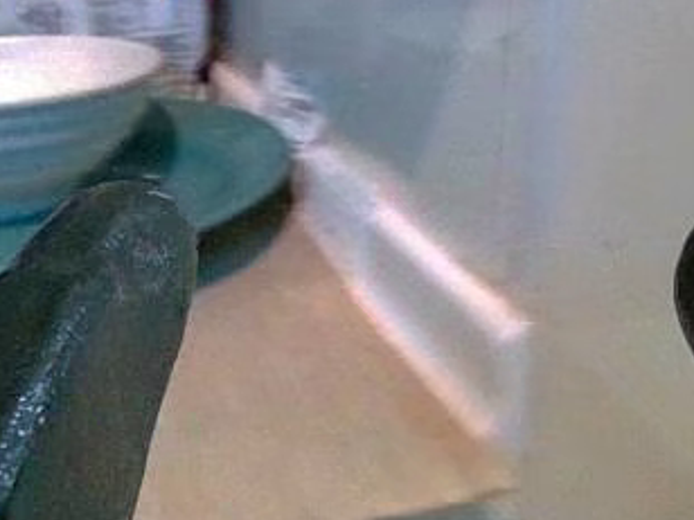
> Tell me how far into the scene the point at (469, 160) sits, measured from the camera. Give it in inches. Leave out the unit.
10.8
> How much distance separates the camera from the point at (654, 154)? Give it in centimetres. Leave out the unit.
24.9
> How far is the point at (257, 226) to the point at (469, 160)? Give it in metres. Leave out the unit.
0.151
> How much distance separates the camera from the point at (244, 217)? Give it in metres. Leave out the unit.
0.412
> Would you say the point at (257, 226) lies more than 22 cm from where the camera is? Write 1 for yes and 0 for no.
1
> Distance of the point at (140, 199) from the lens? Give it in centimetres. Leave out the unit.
9.3
